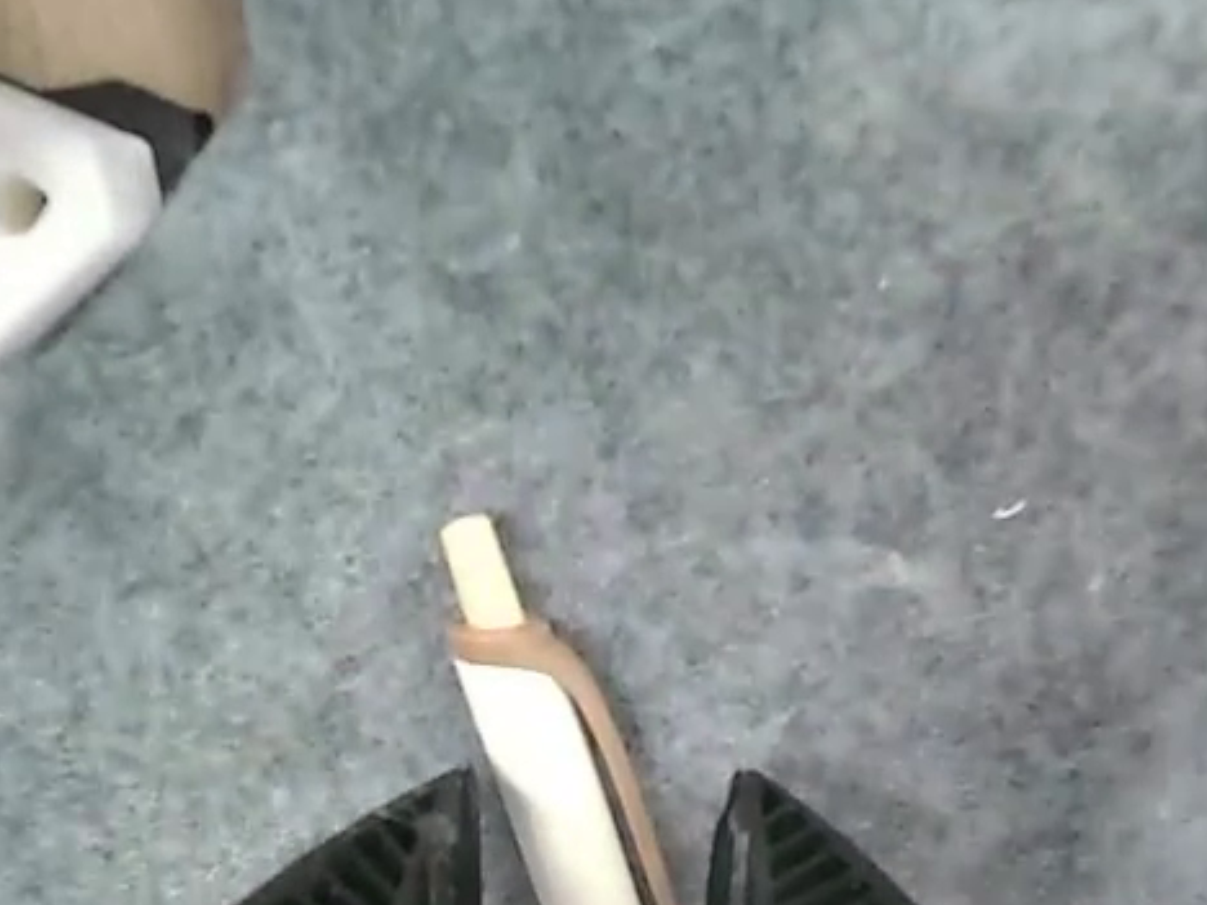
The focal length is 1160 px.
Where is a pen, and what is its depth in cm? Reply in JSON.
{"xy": [527, 702], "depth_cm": 12.8}
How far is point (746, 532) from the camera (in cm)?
12.5
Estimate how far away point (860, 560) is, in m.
0.126
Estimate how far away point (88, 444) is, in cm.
11.9
